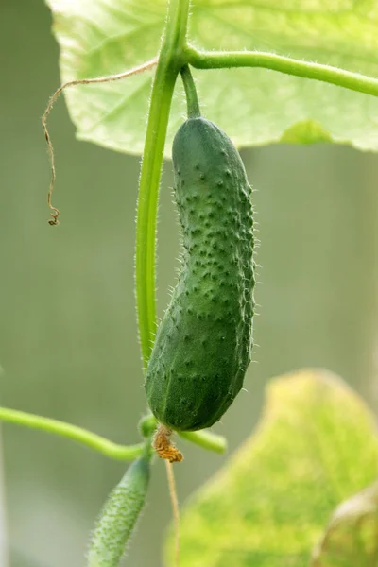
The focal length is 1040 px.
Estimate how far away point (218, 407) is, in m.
0.338
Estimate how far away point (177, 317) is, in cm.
33.5
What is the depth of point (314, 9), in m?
0.502
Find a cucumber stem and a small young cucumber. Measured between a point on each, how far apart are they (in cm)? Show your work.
Cucumber stem: at (190, 93), depth ≈ 35.5 cm
Small young cucumber: at (207, 284), depth ≈ 33.1 cm
Difference in the image plane ≈ 6.6 cm
Depth difference = 35.5 − 33.1 = 2.4 cm
Straight-line distance = √(difference in the image plane² + depth difference²) = √(6.6² + 2.4²) = 7.0 cm
